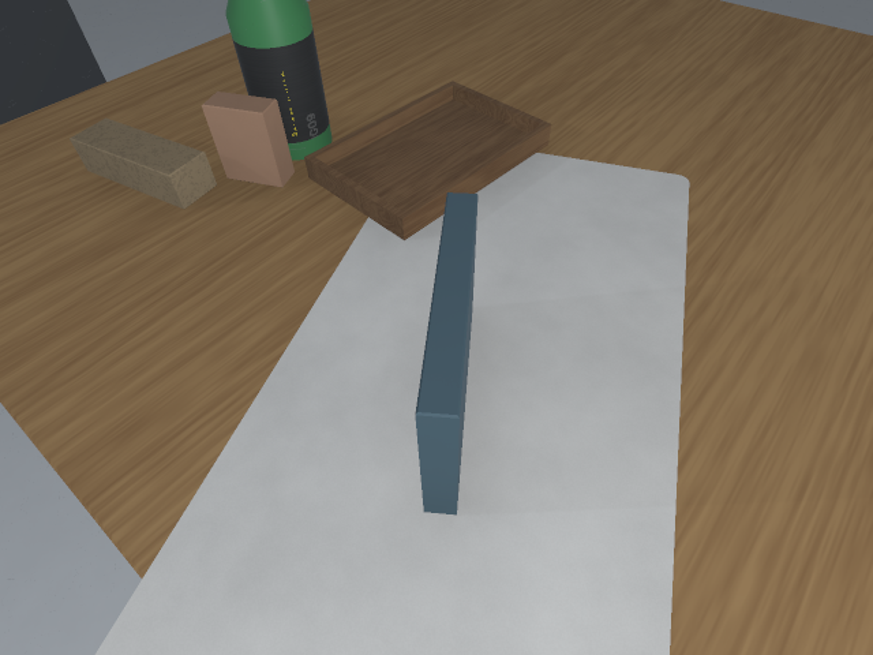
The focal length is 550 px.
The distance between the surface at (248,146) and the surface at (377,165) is 9.3 centimetres.
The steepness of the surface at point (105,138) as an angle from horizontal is 0°.
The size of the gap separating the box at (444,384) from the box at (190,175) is 21.3 centimetres.
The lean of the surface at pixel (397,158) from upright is 90°.
